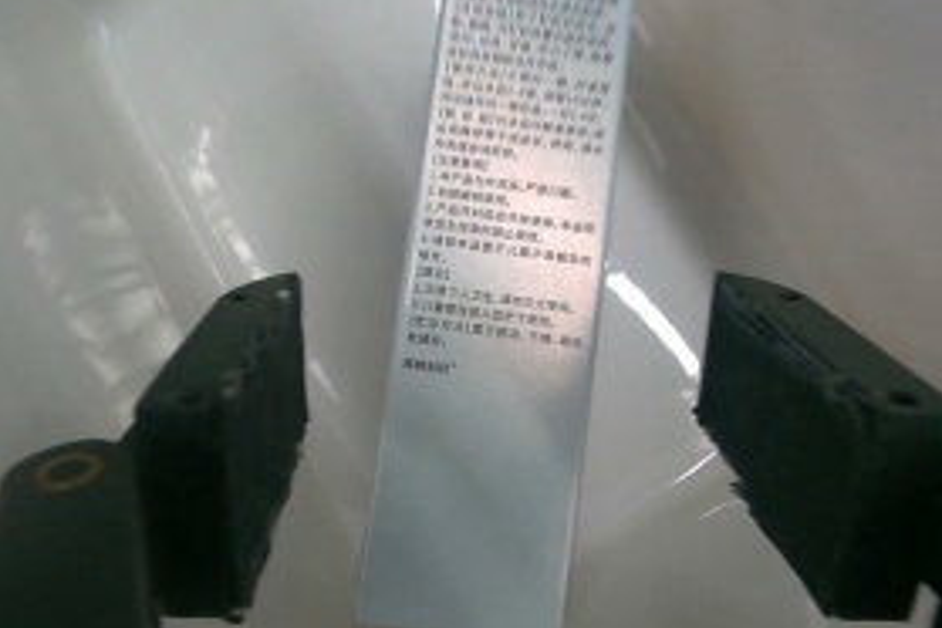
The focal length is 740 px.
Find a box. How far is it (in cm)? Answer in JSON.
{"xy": [511, 254], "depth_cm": 12.5}
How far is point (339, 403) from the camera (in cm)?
21.8
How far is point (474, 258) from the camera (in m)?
0.12
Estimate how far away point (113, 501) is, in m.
0.06
